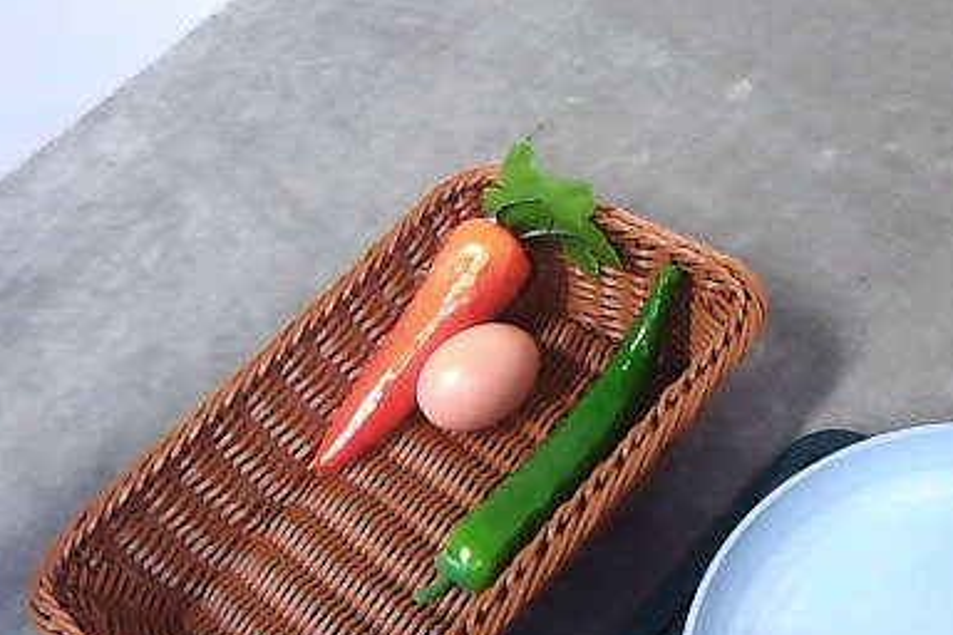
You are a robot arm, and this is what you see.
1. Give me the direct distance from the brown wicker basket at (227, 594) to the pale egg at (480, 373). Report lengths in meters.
About 0.152 meters
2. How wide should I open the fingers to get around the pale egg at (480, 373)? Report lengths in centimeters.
About 5.9 centimeters
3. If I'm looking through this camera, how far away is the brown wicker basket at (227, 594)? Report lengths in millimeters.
About 505 millimeters
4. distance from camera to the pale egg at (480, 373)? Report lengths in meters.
About 0.490 meters
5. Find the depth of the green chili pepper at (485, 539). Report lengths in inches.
About 17.3 inches
